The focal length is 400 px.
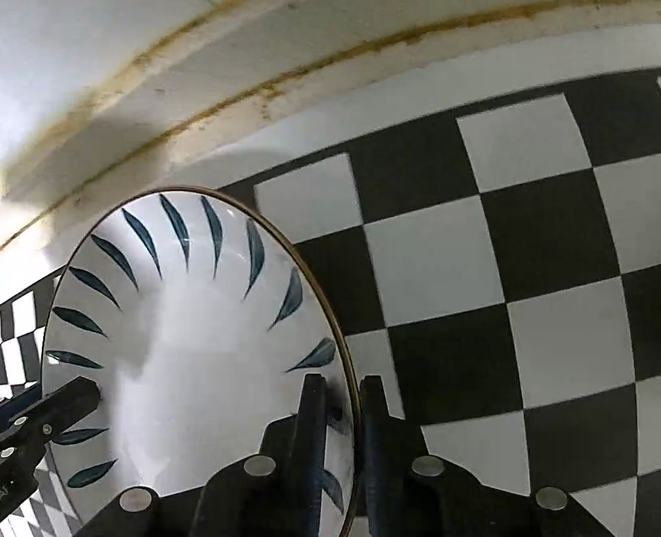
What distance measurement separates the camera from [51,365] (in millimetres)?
172

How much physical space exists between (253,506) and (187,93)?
6.15 inches

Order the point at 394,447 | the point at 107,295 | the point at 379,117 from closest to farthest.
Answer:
1. the point at 394,447
2. the point at 379,117
3. the point at 107,295

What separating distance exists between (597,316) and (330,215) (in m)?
0.104

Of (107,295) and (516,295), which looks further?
(107,295)

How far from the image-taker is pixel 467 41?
0.132 metres

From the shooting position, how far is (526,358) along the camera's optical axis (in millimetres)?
123

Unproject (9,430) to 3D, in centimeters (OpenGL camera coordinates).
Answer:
(-14.8, -7.2, -12.9)

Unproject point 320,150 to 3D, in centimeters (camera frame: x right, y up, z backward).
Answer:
(-0.4, 4.6, -15.4)

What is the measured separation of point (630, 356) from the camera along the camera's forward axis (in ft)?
0.357

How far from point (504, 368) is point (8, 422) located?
0.230 metres

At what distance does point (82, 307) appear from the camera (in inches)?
6.81

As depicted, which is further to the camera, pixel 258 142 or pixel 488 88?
pixel 258 142

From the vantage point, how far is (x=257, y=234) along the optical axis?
141 mm

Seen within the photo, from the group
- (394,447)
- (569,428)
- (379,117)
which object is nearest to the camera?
(394,447)

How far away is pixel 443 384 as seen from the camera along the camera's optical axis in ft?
0.438

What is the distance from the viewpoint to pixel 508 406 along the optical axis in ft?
0.409

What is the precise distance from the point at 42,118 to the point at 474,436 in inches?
9.35

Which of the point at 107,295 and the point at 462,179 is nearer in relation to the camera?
the point at 462,179

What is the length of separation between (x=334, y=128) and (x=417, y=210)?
0.047 m

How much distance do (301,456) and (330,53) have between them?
143mm

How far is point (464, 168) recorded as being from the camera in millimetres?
133

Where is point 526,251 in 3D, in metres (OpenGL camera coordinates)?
(0.066, 0.006, -0.124)
